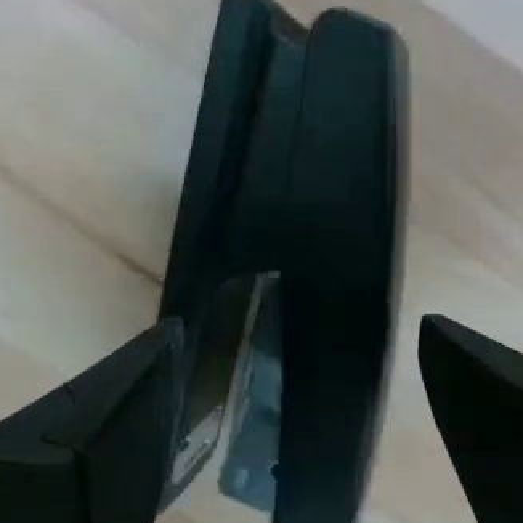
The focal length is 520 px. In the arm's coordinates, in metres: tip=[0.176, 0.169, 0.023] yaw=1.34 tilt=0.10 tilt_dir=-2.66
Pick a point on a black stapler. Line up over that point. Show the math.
Black stapler: pixel (308, 210)
Spot straight below the gripper: (315, 346)
Offset right in the image: about -0.003 m
Offset up in the image: about 0.030 m
Image right, in the arm's axes = (cos(yaw), sin(yaw)) = (cos(1.34), sin(1.34)) = (0.229, 0.973)
Image up, in the arm's axes = (-sin(yaw), cos(yaw)) = (-0.973, 0.229)
Move = offset right * image right + offset up * image up = -0.003 * (0.229, 0.973) + 0.030 * (-0.973, 0.229) = (-0.030, 0.004) m
Target = tip + move = (0.176, 0.169) + (-0.030, 0.004) = (0.146, 0.173) m
Distance to move = sqrt((-0.030)^2 + 0.004^2) = 0.030 m
Lined up already (within 0.02 m)? 0.030 >= 0.02, so no
